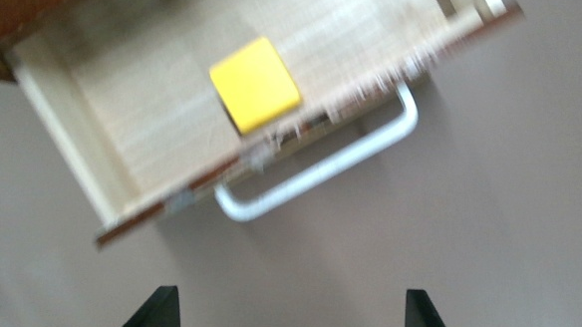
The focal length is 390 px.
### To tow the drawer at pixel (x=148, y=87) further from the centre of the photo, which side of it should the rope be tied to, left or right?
Left.

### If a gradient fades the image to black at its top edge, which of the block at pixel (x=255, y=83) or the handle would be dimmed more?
The block.

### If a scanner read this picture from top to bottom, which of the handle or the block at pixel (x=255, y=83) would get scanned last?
The handle.

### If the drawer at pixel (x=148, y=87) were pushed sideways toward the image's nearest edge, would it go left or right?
Left.

